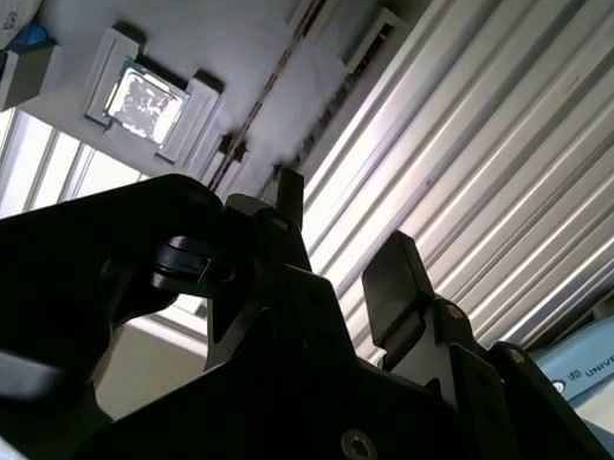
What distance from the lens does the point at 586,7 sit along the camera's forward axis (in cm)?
25.7

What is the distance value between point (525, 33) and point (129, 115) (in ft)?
0.75

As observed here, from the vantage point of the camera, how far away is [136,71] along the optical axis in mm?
257

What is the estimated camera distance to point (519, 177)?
12.05 inches

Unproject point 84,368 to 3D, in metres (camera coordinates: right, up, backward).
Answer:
(-0.031, -0.019, -0.064)

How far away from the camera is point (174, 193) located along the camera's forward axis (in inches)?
4.23

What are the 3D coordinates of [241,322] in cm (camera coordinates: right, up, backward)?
(-1.3, -1.9, -9.6)

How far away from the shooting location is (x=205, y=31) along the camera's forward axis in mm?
256

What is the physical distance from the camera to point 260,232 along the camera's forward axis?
0.360ft

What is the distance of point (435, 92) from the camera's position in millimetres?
280

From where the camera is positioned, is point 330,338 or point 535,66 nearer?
point 330,338

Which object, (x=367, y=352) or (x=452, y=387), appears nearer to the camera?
(x=452, y=387)

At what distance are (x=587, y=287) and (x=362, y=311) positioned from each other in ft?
0.57

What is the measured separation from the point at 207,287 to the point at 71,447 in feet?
0.16

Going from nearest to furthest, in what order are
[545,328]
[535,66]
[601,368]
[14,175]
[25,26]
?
[25,26]
[535,66]
[14,175]
[601,368]
[545,328]

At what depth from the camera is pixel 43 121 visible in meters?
0.28

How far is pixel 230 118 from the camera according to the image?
279 mm

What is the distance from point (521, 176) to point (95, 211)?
11.16 inches

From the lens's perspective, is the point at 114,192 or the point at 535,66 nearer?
the point at 114,192

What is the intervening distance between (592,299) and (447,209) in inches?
5.88

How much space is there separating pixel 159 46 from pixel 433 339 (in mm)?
226

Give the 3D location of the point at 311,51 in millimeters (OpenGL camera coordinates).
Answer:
(3, 99, -260)

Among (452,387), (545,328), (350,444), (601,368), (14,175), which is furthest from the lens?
(545,328)
